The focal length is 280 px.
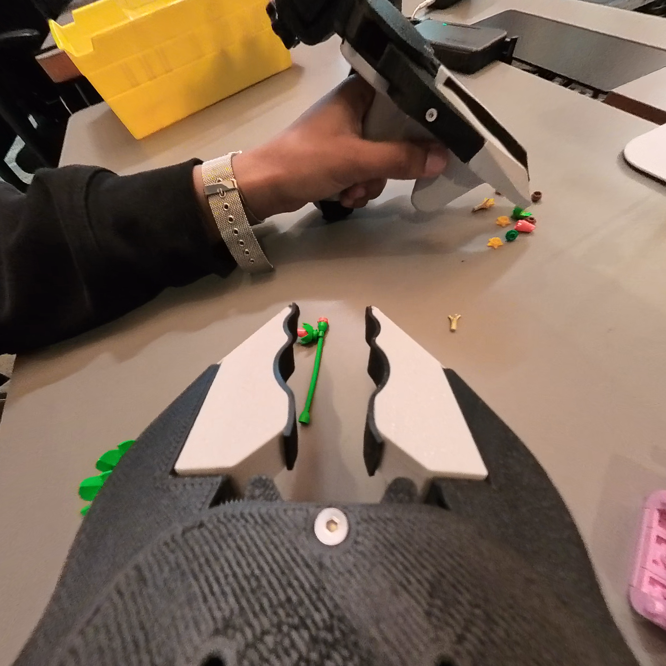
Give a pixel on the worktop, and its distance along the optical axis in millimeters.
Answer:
(540, 342), 168 millimeters

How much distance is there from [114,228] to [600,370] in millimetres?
316

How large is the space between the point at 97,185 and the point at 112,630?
254 millimetres

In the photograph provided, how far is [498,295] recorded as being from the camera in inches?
7.39

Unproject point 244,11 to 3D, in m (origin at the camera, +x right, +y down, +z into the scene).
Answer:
(-0.115, -0.418, 0.364)

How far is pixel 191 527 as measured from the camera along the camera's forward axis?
0.163ft

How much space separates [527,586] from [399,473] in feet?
0.098

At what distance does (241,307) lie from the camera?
0.220 metres

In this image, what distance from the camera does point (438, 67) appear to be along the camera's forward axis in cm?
17.8

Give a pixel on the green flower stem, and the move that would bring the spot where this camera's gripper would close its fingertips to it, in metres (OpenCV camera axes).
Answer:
[313, 375], offset (-0.013, 0.041, 0.025)

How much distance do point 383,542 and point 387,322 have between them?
0.266ft

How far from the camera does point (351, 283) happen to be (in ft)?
0.701

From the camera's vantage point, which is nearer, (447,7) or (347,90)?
(347,90)

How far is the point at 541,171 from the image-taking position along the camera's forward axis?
238 millimetres

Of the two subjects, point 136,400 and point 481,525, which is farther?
point 136,400

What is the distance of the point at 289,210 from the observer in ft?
0.707

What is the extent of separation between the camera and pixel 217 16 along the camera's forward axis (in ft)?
1.158

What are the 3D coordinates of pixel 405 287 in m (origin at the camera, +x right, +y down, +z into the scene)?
(0.053, -0.034, 0.204)
